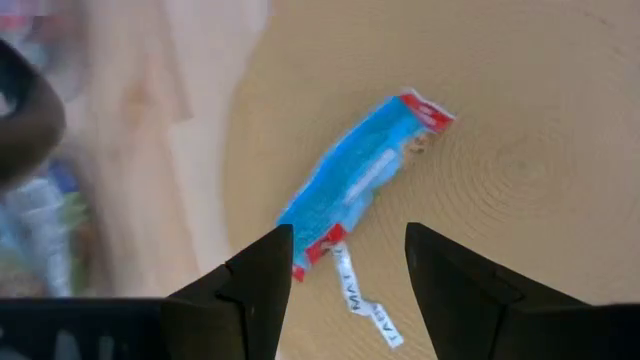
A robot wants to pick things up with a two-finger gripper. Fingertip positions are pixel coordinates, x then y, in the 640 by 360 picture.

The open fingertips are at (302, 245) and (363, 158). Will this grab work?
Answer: No

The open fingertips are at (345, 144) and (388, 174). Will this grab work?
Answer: No

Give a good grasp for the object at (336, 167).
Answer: [[311, 152], [383, 218]]

